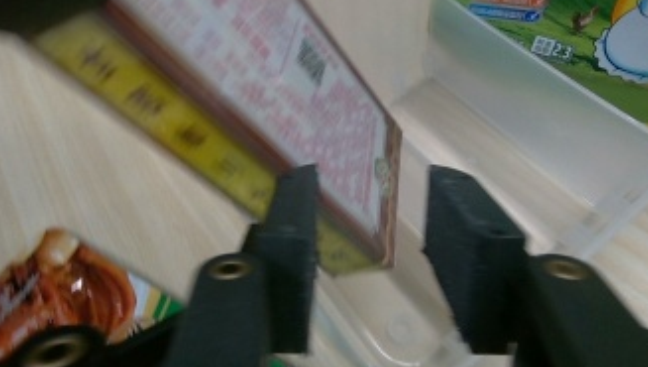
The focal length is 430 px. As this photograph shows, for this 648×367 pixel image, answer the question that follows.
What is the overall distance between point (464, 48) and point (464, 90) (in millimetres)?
29

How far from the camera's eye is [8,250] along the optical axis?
9.39 inches

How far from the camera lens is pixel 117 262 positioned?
0.227 metres

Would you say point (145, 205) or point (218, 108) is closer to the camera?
point (218, 108)

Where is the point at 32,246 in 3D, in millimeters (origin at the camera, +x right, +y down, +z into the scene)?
(-156, 34, 234)

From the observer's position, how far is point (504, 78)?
203 mm

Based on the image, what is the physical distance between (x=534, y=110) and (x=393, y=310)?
0.115m

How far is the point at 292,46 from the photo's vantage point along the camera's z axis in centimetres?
11.9

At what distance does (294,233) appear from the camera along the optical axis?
0.070 meters

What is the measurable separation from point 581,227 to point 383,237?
13.3 centimetres

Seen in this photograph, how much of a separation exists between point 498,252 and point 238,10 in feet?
0.265

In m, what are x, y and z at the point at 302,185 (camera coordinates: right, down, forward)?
(-0.004, 0.000, 0.089)

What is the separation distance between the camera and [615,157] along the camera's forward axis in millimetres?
175

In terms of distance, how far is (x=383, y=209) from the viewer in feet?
0.442

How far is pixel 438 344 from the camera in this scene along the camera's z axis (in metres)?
0.188

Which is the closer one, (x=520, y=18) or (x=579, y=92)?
(x=579, y=92)

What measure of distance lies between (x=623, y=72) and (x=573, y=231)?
7.7cm

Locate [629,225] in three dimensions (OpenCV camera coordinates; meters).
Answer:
(0.148, 0.020, 0.204)

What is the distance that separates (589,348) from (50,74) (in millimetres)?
359

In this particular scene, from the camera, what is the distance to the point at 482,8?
0.669ft

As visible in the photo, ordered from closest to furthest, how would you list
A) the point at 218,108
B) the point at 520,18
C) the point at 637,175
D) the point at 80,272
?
1. the point at 218,108
2. the point at 637,175
3. the point at 520,18
4. the point at 80,272

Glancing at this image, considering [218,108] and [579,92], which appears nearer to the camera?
[218,108]

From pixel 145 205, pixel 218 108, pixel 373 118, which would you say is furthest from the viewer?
pixel 145 205
